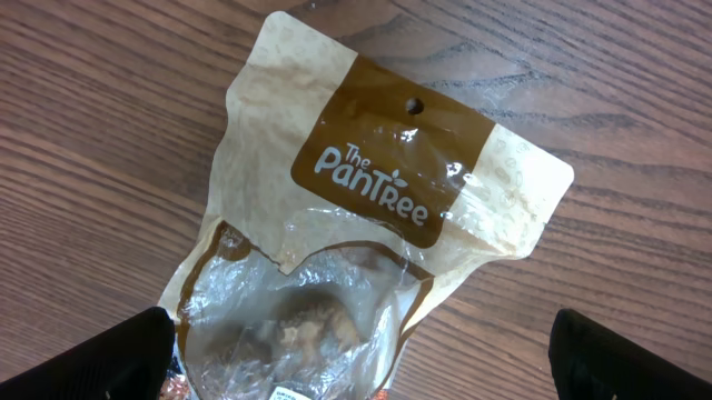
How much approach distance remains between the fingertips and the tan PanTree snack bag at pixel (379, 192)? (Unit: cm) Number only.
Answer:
6.9
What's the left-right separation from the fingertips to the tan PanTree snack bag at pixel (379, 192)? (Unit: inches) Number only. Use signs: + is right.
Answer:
0.4
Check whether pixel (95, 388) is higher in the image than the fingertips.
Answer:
no
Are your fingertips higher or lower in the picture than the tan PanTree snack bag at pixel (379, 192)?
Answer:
lower
